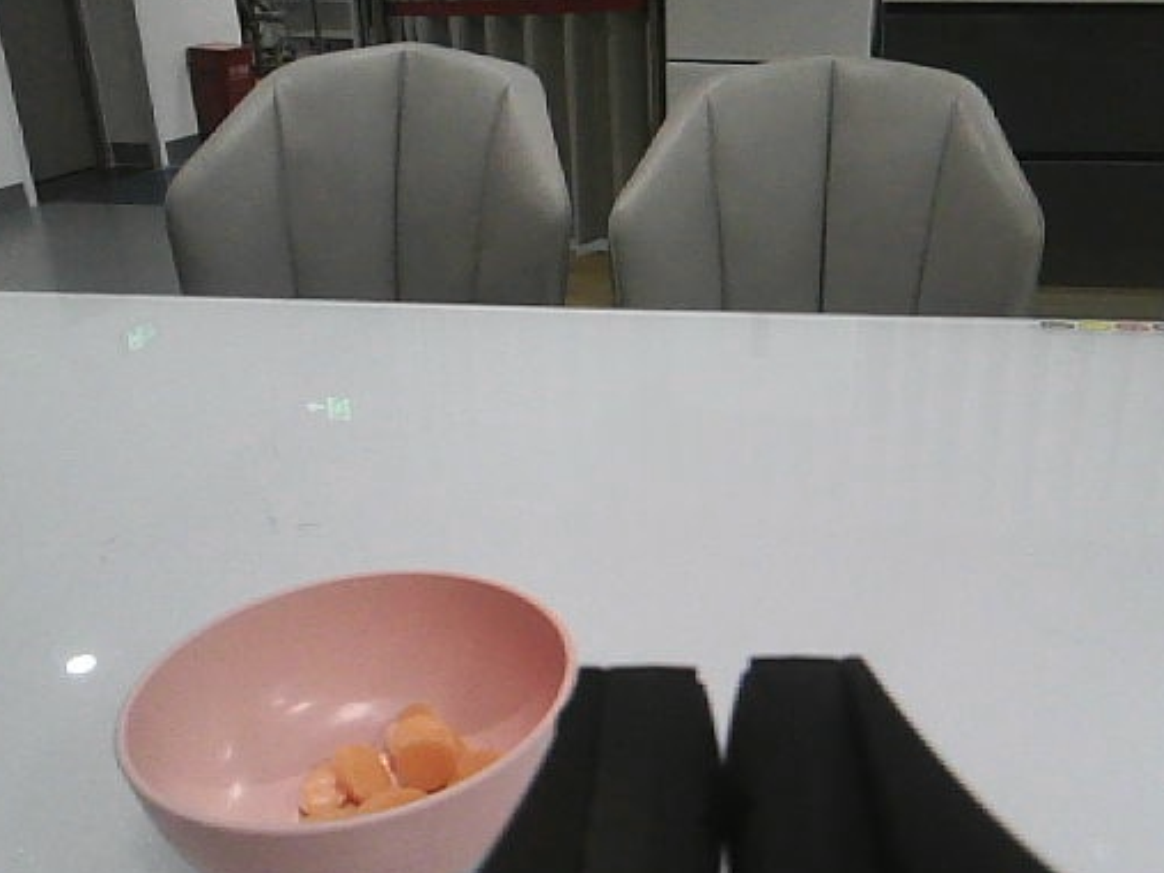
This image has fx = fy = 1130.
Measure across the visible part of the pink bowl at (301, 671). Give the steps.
Physical size ≈ 12.8 cm
Opposite edges: (147, 810), (574, 668)
Apparent size = √((574 - 147)² + (810 - 668)²) = 450 px
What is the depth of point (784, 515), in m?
0.588
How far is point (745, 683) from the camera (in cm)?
11.2
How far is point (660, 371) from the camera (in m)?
0.795
